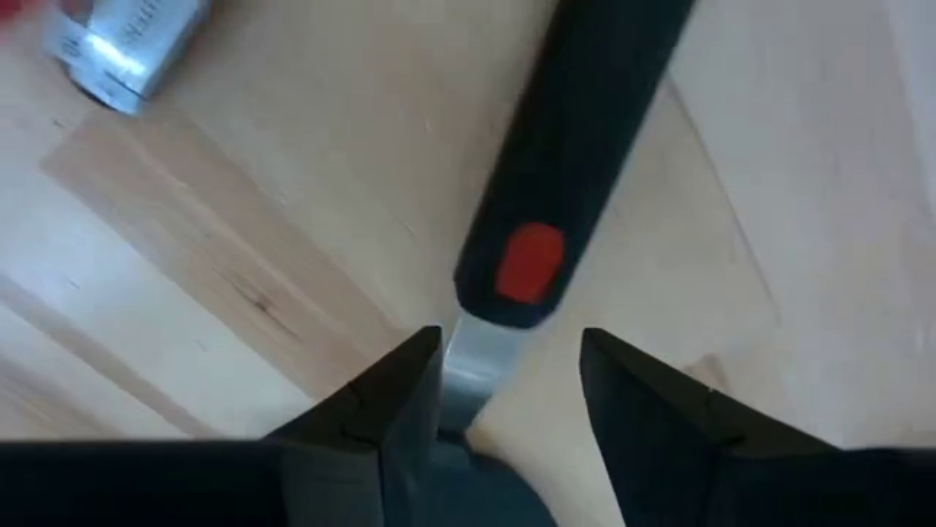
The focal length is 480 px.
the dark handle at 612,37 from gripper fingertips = 0.066 meters.
